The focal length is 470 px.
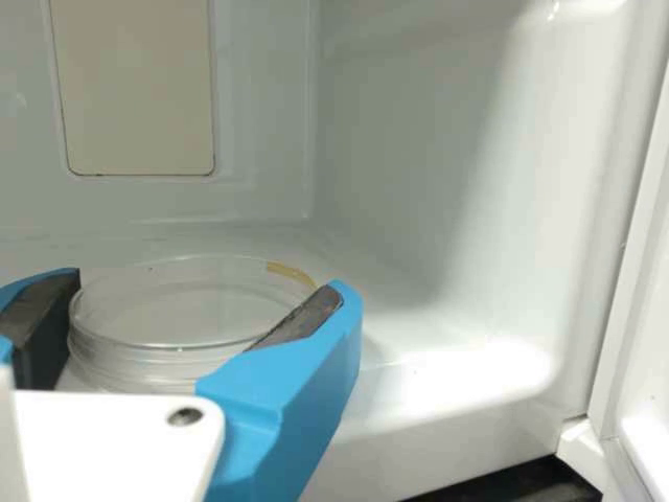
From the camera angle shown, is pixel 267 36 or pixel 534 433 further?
pixel 267 36

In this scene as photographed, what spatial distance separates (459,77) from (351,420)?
14.4 cm

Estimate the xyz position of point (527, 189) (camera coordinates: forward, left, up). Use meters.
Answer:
(0.169, -0.069, 0.022)

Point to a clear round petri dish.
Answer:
(172, 315)

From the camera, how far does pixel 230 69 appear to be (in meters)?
0.32

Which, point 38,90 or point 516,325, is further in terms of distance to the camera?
point 38,90

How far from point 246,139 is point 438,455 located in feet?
0.83

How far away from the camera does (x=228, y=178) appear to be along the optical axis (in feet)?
1.11

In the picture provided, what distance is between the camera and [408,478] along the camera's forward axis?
157 mm

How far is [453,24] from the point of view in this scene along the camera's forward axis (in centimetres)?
20.1

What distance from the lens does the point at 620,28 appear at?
136mm

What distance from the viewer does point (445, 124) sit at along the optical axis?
21.0cm

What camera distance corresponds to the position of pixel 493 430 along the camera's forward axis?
163 millimetres

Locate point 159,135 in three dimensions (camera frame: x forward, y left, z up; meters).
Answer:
(0.313, 0.116, 0.076)

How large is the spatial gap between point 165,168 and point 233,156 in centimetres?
4.7

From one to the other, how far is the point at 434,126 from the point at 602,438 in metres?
0.14

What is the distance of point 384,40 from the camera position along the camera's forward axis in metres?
0.25
